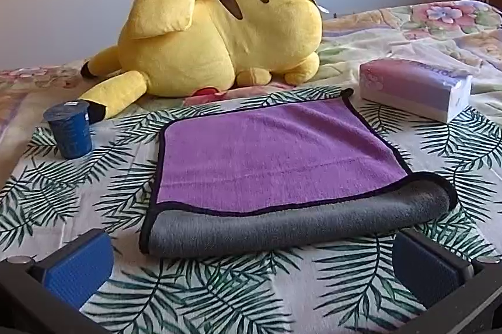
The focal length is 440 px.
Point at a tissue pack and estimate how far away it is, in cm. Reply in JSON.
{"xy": [415, 87], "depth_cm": 59.0}
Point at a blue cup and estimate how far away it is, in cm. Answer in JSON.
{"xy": [71, 128], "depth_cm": 55.9}
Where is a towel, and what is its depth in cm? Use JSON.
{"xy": [275, 160], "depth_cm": 52.3}
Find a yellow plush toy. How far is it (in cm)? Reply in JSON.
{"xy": [223, 44], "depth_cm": 77.9}
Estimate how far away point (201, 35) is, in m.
0.757
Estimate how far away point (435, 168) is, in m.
0.478
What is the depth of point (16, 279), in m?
0.082
